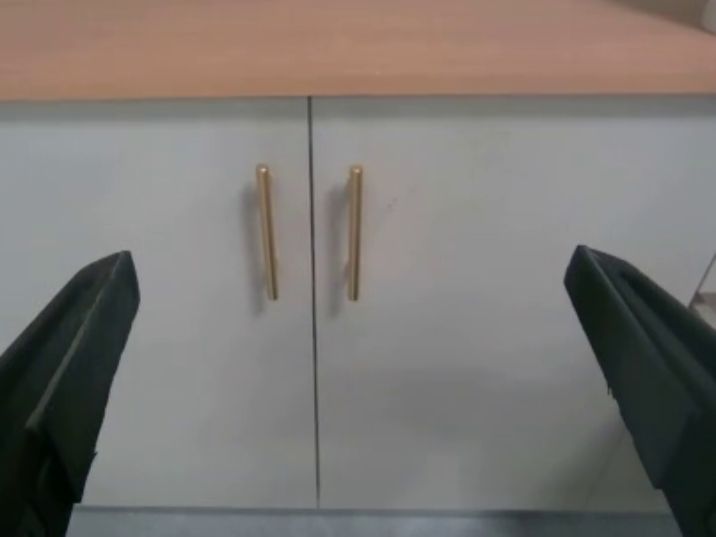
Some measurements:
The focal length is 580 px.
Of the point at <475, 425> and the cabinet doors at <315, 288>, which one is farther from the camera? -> The point at <475, 425>
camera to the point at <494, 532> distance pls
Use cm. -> 96 centimeters
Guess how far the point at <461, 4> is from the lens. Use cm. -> 72 centimeters
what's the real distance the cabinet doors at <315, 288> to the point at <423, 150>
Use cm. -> 18 centimeters
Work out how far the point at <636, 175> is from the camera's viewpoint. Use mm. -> 535 millimeters
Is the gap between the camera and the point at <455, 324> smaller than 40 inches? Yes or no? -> Yes
